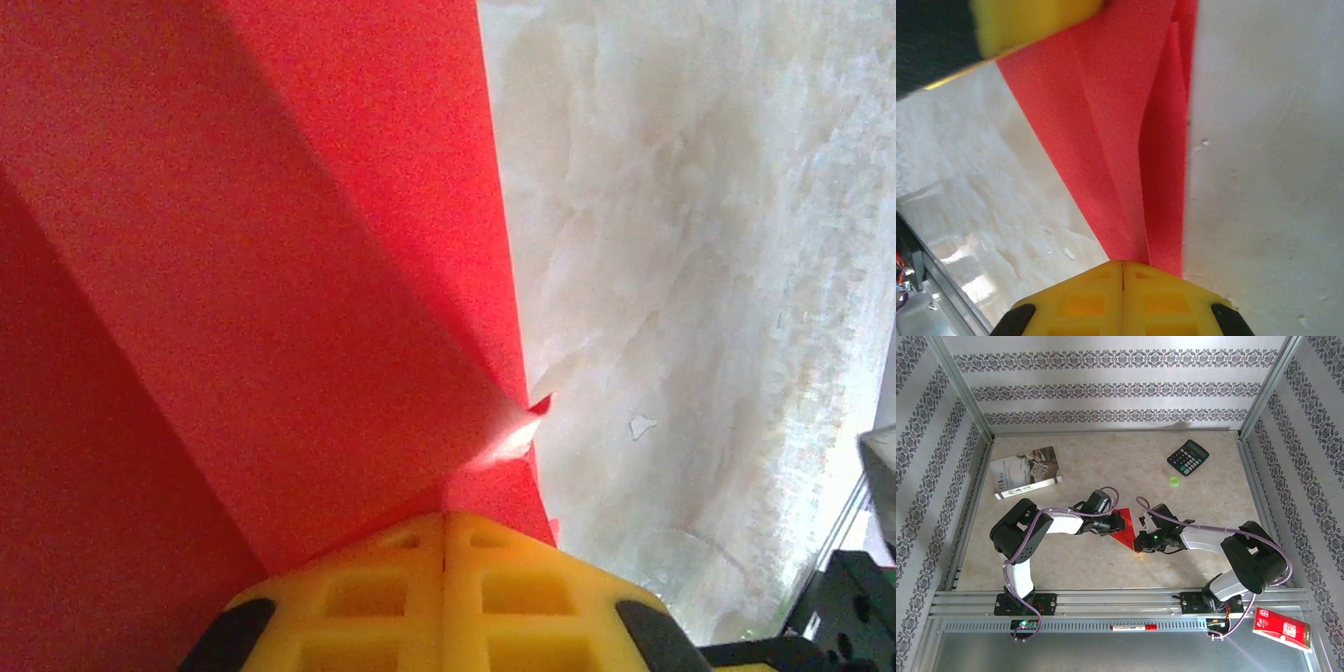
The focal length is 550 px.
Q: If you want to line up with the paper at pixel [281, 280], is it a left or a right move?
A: left
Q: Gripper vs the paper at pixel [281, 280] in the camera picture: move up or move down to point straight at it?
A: up
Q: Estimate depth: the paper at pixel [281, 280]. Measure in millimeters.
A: 62
